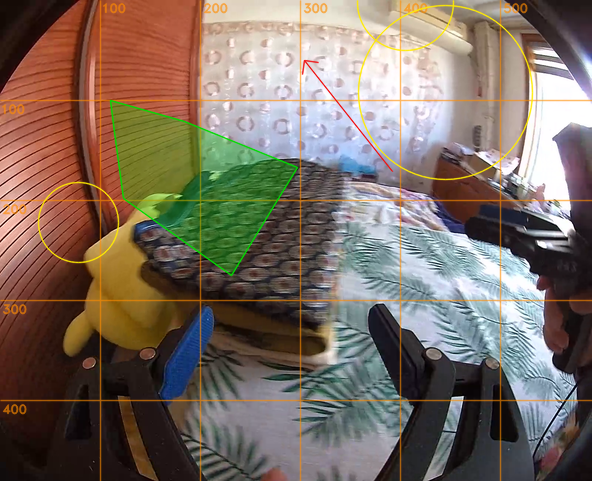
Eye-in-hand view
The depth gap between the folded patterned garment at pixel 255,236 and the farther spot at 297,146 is 162.6 centimetres.
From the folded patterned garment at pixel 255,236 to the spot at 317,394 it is 15.0 centimetres.
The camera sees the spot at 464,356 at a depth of 17.3 centimetres.
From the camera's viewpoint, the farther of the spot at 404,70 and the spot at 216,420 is the spot at 404,70.
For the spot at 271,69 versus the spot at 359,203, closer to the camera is the spot at 359,203.
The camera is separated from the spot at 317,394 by 15.9 centimetres.
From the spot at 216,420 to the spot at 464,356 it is 25.0 centimetres.
